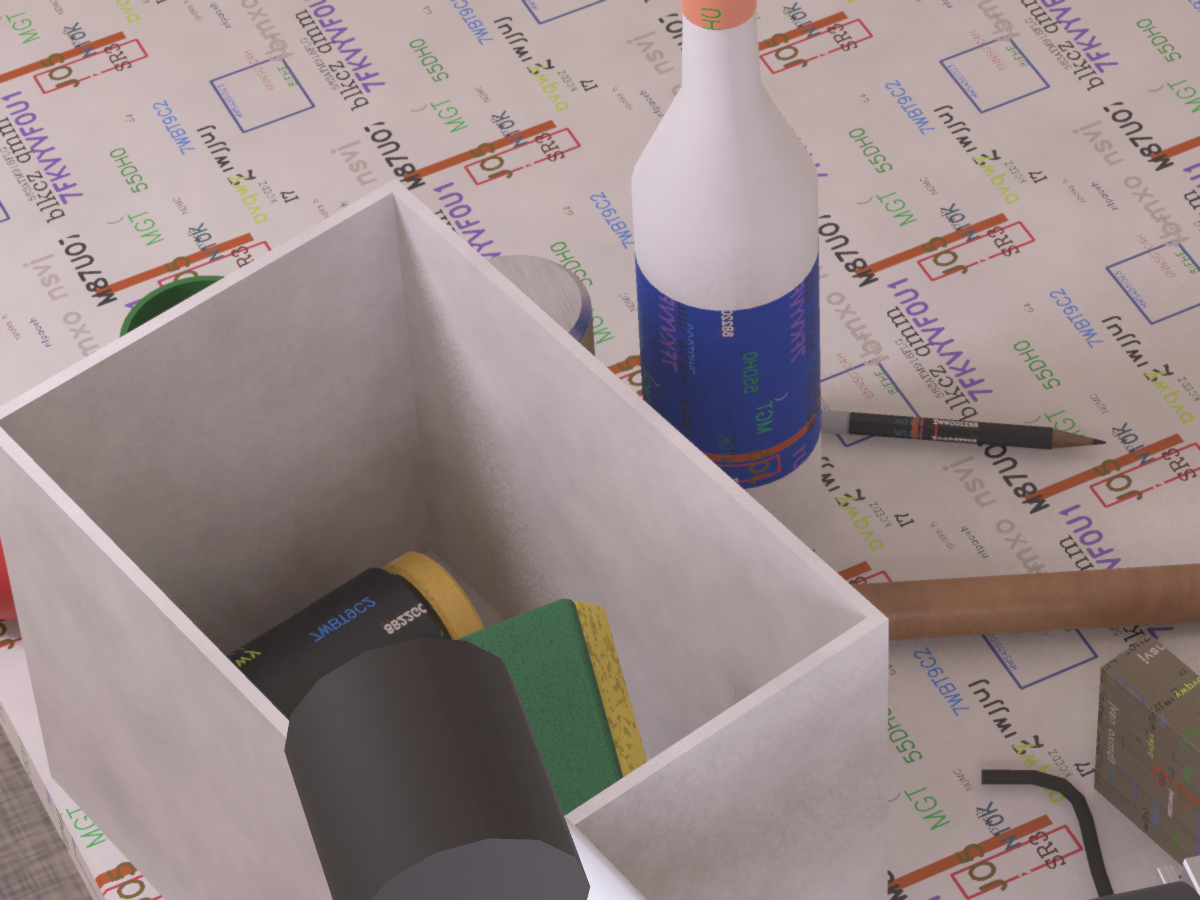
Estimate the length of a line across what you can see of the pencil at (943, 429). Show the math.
True span ≈ 12.4 cm
Endpoints: (821, 420), (1105, 442)
Span in pixels = √((1105 − 821)² + (442 − 420)²) = 285 px
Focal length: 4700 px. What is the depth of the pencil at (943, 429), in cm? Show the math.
Depth = focal length × true span / span in pixels = 4700 × 12.4 / 285 = 204.5 cm
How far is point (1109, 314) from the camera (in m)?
2.105
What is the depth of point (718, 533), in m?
1.776
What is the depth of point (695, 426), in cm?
196.6
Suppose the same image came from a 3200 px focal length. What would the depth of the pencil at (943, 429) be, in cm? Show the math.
Depth = focal length × true span / span in pixels = 3200 × 12.4 / 285 = 139.2 cm
